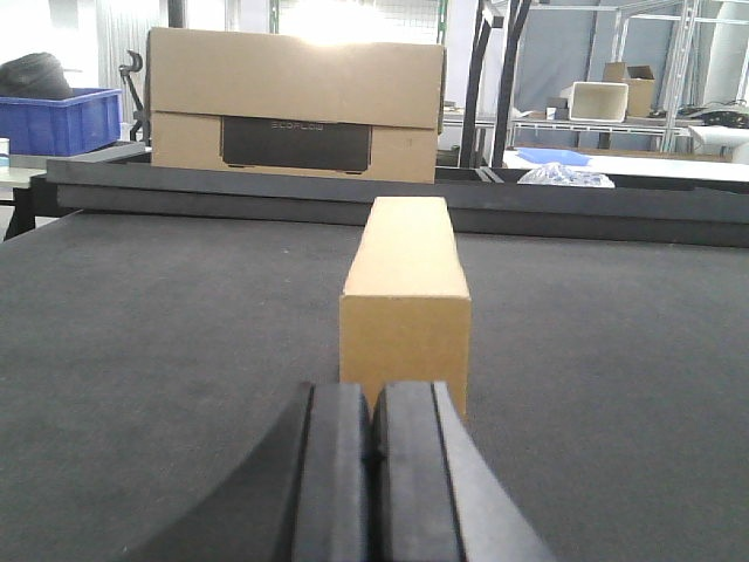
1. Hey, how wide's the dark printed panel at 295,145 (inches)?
It's about 2.9 inches across.
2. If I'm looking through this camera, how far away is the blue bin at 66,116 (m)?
The blue bin at 66,116 sits about 1.474 metres away.
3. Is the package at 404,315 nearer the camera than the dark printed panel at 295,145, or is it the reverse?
The closer one is the package.
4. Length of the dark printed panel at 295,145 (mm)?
About 235 millimetres.
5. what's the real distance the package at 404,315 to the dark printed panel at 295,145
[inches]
Just about 28.7 inches.
